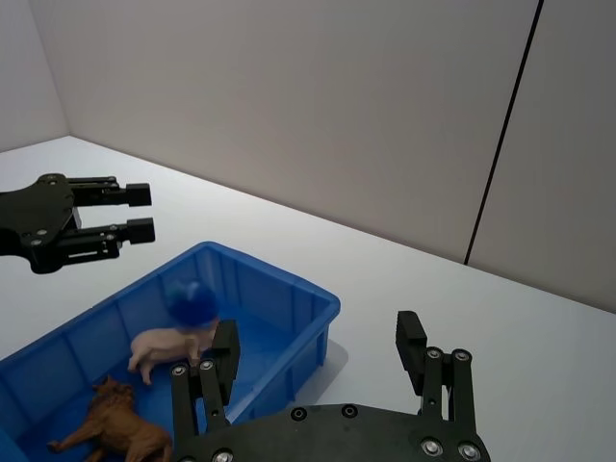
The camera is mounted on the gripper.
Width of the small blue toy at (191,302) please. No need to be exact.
Probably around 4 centimeters.
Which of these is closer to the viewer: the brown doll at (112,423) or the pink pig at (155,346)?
The brown doll.
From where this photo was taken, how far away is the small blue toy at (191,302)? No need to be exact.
The depth is 35 centimeters.
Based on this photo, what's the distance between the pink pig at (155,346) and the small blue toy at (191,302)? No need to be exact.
About 5 centimeters.
